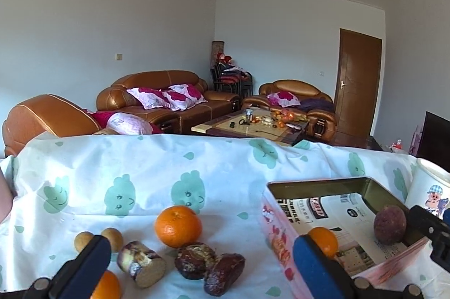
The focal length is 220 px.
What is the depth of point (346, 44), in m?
2.92
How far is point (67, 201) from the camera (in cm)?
26.1
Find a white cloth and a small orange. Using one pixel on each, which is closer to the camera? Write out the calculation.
White cloth: pixel (77, 184), depth: about 27.0 cm
Small orange: pixel (176, 226), depth: about 20.5 cm
Depths: 20.5 < 27.0
Answer: small orange
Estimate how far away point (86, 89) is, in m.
2.17
